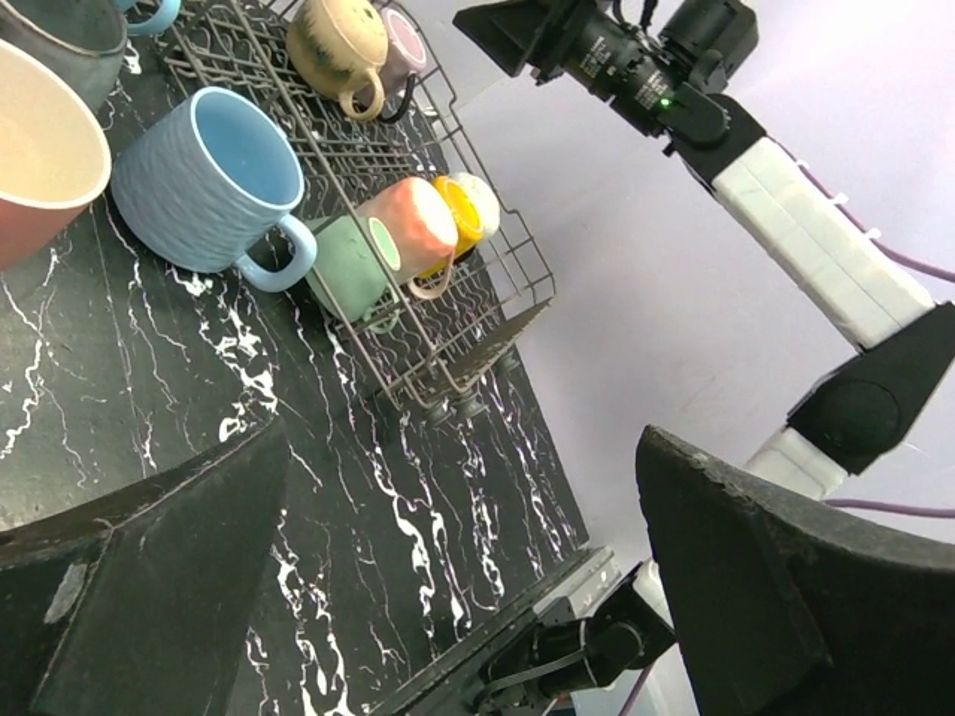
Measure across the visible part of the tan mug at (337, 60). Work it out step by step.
Physical span ~ 10.2 cm
Edges: (290, 60), (385, 60)
Span in pixels = 385 - 290 = 95 px
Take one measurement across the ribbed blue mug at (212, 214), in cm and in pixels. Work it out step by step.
Physical span ~ 11.7 cm
Edges: (164, 257), (290, 147)
Span in pixels = sqrt((290 - 164)**2 + (257 - 147)**2) = 167 px
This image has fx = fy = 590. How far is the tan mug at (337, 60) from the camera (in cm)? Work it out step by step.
Distance = focal length * physical span / span in pixels = 590 * 10.2 / 95 = 63.3 cm
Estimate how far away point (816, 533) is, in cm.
7.9
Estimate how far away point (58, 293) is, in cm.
33.0
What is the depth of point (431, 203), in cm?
55.2
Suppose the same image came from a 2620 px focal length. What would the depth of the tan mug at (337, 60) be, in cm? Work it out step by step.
Distance = focal length * physical span / span in pixels = 2620 * 10.2 / 95 = 281.3 cm
